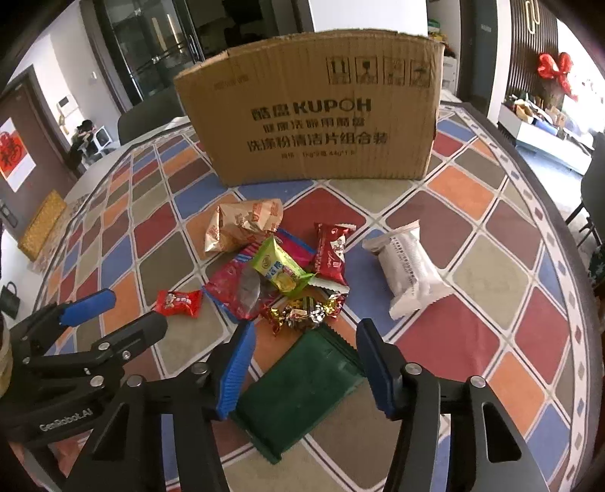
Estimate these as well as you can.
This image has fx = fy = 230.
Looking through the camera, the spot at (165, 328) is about 12.1 centimeters away.
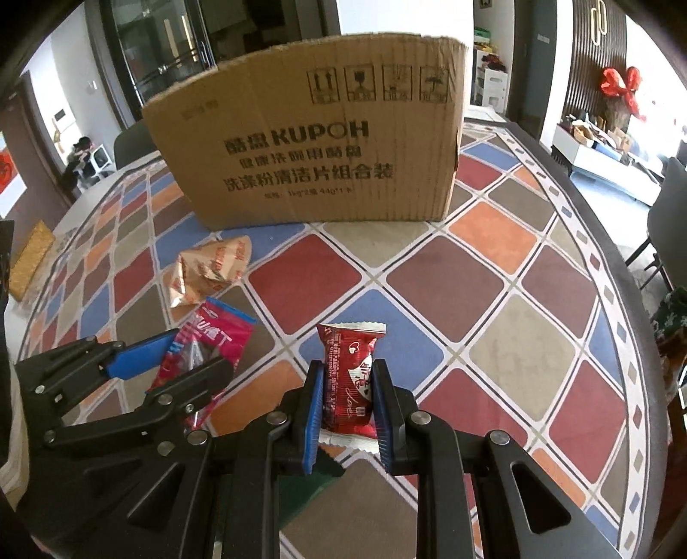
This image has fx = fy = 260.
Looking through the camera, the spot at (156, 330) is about 18.1 centimeters away.
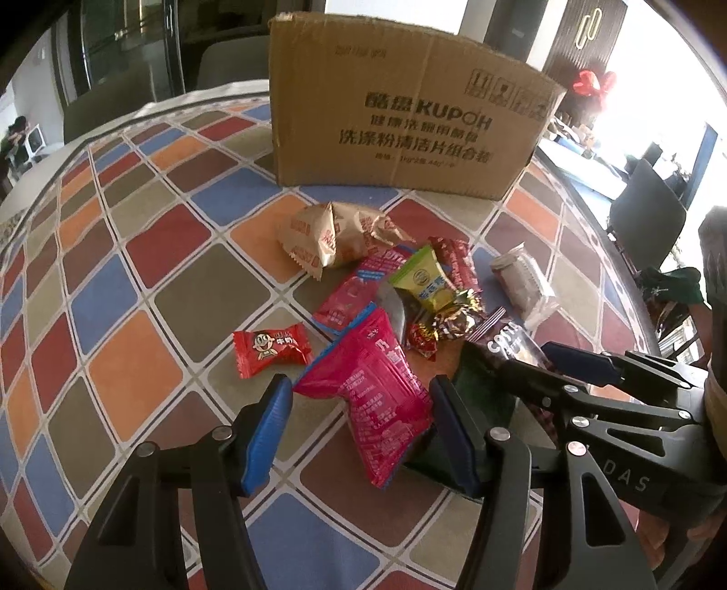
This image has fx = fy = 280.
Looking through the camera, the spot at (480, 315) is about 16.5 centimeters away.
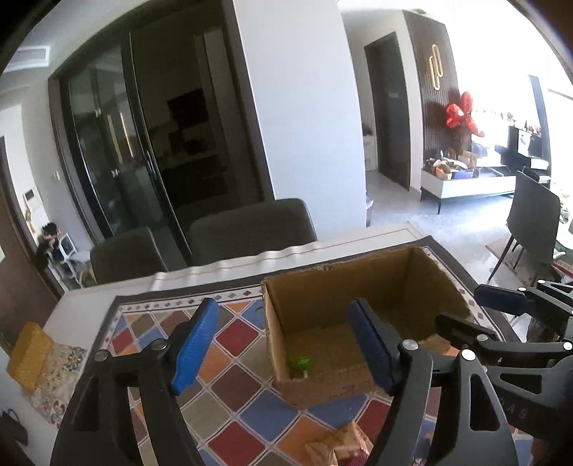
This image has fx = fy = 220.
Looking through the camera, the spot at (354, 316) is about 10.4 centimeters away.
